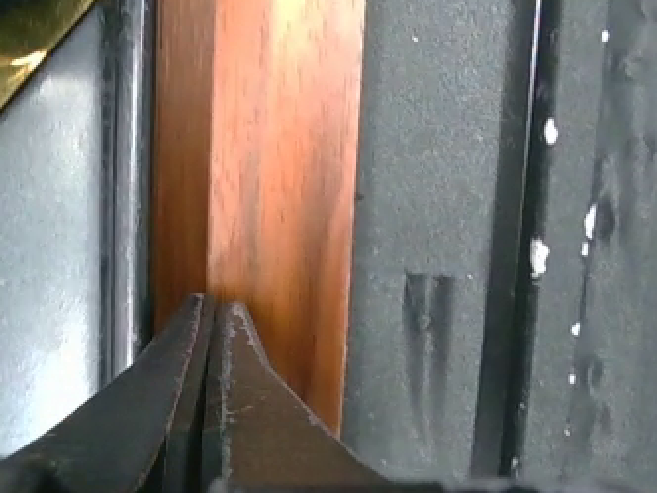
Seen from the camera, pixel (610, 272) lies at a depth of 0.150 meters.
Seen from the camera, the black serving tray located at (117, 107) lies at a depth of 0.145 meters.
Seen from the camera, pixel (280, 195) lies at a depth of 0.148 meters.
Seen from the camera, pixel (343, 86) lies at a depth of 0.146 meters.
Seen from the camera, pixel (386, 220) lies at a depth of 0.150 meters.
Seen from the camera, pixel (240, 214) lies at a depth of 0.148 meters.
